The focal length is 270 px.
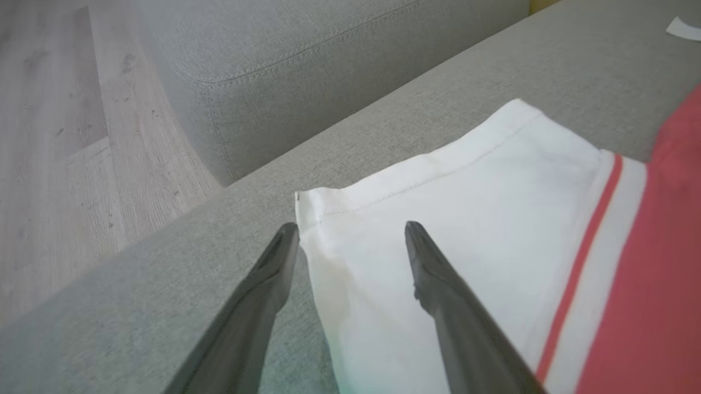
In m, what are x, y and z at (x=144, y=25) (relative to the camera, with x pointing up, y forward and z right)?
(0.273, 0.381, -0.307)

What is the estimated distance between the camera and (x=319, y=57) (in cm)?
29.3

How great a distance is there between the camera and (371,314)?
0.11 m

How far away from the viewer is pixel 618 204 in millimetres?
107

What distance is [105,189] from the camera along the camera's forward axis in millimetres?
643

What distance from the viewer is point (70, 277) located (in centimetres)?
53.3

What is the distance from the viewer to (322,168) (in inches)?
6.25

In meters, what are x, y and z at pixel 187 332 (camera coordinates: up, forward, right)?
(-0.053, 0.112, -0.070)

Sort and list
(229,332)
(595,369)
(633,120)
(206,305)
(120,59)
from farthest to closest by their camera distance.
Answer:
(120,59)
(633,120)
(206,305)
(595,369)
(229,332)

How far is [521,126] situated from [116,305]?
0.747ft

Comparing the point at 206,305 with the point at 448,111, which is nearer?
the point at 206,305

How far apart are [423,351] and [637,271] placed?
8.5 cm

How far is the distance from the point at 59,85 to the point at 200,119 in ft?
3.69

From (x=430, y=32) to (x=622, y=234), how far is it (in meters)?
0.34

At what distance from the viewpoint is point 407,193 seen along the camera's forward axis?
13.8 centimetres

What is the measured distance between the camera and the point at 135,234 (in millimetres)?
571

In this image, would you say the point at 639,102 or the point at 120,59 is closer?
the point at 639,102

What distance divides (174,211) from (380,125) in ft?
1.94

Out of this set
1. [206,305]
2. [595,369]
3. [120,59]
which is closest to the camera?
[595,369]

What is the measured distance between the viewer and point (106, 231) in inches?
23.00

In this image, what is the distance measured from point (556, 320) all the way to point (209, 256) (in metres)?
0.15

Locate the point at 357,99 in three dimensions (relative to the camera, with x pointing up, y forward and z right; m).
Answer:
(0.136, 0.332, 0.009)

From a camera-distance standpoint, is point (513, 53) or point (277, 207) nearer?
point (277, 207)
